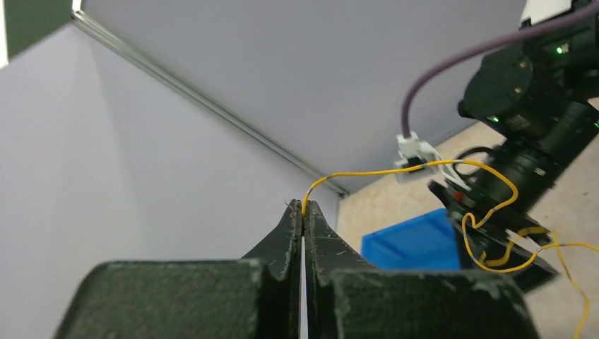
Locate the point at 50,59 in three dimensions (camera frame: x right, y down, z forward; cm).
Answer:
(-60.1, -26.0, 71.3)

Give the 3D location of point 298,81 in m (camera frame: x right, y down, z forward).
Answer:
(-0.017, -0.240, 0.832)

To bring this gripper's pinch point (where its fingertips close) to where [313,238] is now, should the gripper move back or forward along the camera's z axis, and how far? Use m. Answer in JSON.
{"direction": "back", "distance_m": 0.048}

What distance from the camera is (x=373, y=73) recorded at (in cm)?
77.6

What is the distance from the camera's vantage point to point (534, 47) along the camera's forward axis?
242mm

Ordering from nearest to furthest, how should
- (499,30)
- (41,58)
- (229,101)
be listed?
1. (499,30)
2. (41,58)
3. (229,101)

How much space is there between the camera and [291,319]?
57 millimetres

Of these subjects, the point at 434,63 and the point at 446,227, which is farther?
the point at 434,63

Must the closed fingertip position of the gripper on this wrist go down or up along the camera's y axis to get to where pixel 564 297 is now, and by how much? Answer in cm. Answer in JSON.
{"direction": "down", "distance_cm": 16.6}

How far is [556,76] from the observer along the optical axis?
0.252m

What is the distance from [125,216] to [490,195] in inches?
26.97

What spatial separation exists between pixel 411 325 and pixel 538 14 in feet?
1.258

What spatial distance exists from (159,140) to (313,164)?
49.5 cm

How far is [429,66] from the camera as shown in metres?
0.757

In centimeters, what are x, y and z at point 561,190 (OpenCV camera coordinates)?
(43.9, 3.5, 51.4)

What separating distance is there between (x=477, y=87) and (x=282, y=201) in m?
0.747

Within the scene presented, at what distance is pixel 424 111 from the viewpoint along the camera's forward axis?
0.826 meters

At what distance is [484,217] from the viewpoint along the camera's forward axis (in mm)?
266

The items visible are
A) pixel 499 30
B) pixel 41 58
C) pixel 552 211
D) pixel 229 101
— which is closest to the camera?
pixel 552 211

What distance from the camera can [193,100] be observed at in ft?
3.005

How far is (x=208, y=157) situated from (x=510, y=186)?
74.9 cm

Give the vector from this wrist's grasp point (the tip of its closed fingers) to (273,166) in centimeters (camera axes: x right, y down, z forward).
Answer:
(-10.2, -3.0, 84.6)

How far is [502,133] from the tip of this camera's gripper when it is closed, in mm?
209

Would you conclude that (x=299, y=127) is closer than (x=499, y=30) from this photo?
No

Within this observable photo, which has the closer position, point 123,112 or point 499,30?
point 499,30

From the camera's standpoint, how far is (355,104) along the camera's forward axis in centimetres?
85.6

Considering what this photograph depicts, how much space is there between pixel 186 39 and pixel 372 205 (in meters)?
0.694
